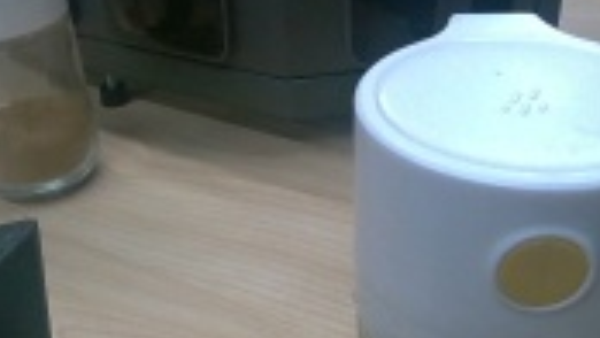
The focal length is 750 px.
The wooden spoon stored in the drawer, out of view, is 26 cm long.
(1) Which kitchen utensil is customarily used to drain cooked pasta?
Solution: A colander
(2) depth from camera for the spot at <536, 153>
Answer in a sentence.
Solution: The camera is 122 mm from the spot at <536, 153>.
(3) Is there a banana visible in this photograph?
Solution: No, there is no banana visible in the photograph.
(4) Need to know if the spot at <308, 336> is further from the camera than the spot at <198, 136>. Reply YES or NO.
Solution: NO.
(5) Is the shaker near <515, 305> more in the foreground than the spot at <401, 60>? Reply YES or NO.
Solution: YES.
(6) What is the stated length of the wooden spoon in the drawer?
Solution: 26 cm
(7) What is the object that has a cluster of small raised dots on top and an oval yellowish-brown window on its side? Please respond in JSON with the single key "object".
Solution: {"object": "white-topped shaker"}
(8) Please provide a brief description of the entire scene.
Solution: A container with a white top stands in the foreground on a light wood-grain surface, and a clear container holding a brown substance stands on the left. A large dark object occupies the background, and part of another dark object appears at the lower left.
(9) distance from the spot at <308, 336> to the spot at <401, 60>? Tell me briefly.
Solution: Approximately 154 mm.
